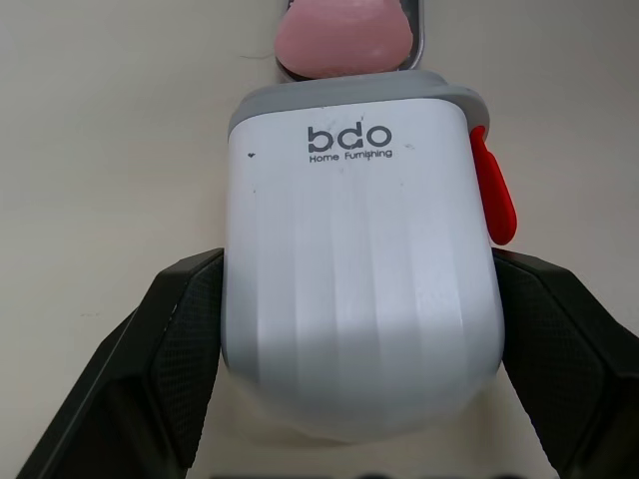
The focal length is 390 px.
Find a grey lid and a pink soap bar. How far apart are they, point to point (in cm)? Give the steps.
Grey lid: pixel (417, 84), depth: about 9.4 cm
Pink soap bar: pixel (326, 39), depth: about 12.1 cm
Offset across the image: about 3.3 cm
Depth offset = 12.1 - 9.4 = 2.7 cm
Total distance = sqrt(offset across the image^2 + depth offset^2) = sqrt(3.3^2 + 2.7^2) = 4.3 cm
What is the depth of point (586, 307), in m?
0.066
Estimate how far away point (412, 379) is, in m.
0.070
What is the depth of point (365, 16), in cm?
11.9
